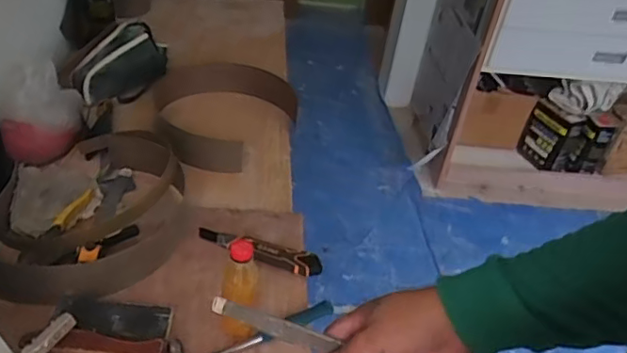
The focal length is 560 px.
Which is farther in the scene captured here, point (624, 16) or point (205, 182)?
point (624, 16)

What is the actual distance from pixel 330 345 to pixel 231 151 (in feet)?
2.214

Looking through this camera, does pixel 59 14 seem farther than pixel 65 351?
Yes

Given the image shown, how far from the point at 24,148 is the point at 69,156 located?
87 mm

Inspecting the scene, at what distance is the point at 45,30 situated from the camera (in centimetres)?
133.4

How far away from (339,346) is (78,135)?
79.7cm

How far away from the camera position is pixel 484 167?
7.007ft

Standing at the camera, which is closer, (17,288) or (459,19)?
(17,288)

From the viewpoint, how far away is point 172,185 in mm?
1094

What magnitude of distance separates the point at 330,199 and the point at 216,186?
0.948m

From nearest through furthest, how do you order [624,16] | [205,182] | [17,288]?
1. [17,288]
2. [205,182]
3. [624,16]

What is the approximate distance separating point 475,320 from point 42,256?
725 mm

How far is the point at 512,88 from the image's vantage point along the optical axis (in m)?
2.043

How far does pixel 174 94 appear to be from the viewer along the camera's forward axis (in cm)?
131.3

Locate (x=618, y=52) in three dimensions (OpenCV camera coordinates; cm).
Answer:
(94.7, -39.1, 184.5)

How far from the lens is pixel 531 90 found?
205.2 centimetres

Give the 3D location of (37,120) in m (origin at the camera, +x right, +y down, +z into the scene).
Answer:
(-0.540, -0.108, 1.047)

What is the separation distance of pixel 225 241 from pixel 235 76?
0.492 meters

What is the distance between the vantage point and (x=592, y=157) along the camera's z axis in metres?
2.045

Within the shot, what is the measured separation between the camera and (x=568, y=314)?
0.439 m

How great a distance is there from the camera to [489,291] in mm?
461

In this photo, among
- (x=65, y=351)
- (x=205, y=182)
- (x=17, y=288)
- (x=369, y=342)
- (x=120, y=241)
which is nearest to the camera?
(x=369, y=342)

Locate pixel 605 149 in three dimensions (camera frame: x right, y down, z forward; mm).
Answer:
(995, -97, 2038)
